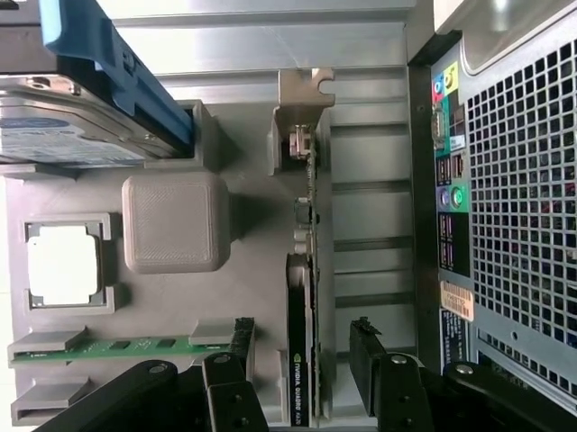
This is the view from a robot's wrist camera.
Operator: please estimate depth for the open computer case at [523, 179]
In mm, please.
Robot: I'd estimate 155 mm.
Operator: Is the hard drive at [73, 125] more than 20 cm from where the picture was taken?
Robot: no
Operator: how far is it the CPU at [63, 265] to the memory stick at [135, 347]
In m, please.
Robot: Roughly 0.069 m.
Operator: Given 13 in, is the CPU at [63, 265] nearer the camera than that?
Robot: yes
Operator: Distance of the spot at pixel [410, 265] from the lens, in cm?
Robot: Roughly 25.0 cm from the viewpoint.
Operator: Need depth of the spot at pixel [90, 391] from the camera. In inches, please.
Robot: The camera is 9.4 in from the spot at pixel [90, 391].
